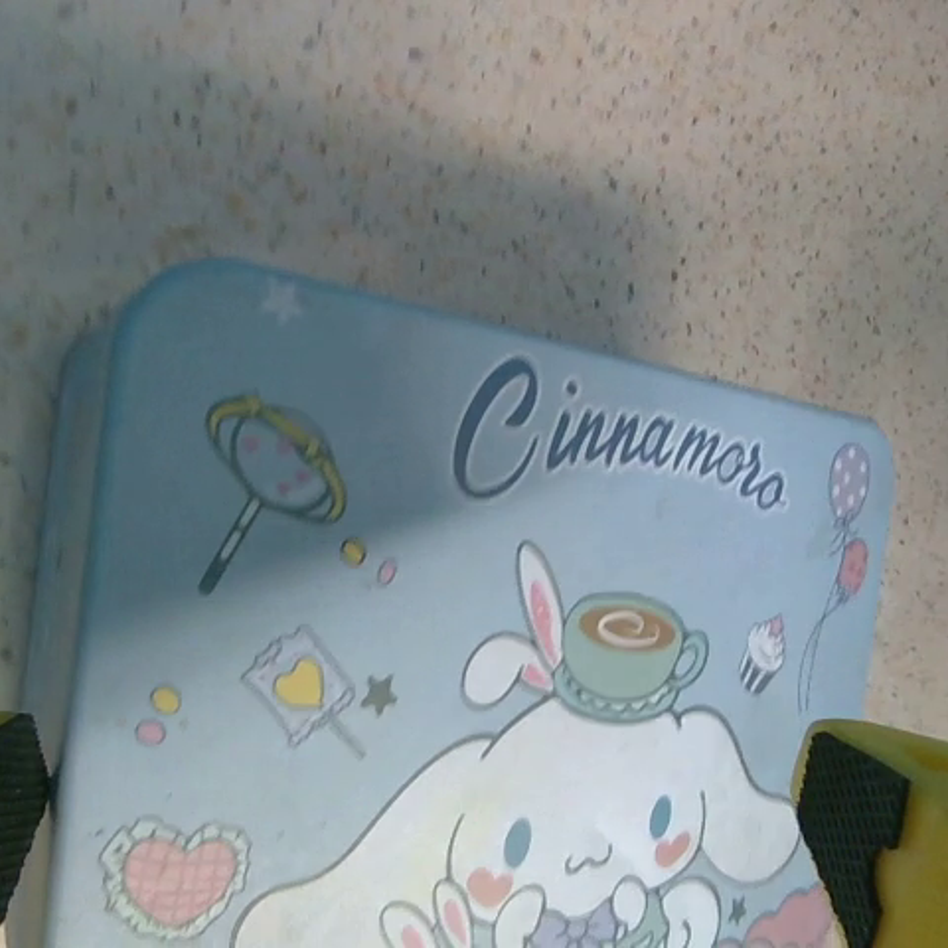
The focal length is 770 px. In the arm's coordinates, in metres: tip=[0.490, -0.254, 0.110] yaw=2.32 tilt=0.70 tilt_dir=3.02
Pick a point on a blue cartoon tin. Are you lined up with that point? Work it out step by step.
Blue cartoon tin: at (449, 627)
Going straight down, the gripper lands at: (349, 713)
Error right in the picture ≈ 0.017 m
Error up in the picture ≈ 0.011 m
Picture right, in the arm's axes = (cos(yaw), sin(yaw)) = (cos(2.32), sin(2.32)) = (-0.681, 0.732)
Picture up, in the arm's axes = (-sin(yaw), cos(yaw)) = (-0.732, -0.681)
Move = error right × picture right + error up × picture up = 0.017 × (-0.681, 0.732) + 0.011 × (-0.732, -0.681) = (-0.020, 0.005) m
Goal = tip + move = (0.490, -0.254) + (-0.020, 0.005) = (0.470, -0.249) m
Distance to move = √((-0.020)² + 0.005²) = 0.021 m
Lined up (within 0.02 m)? 0.021 ≥ 0.02, so no
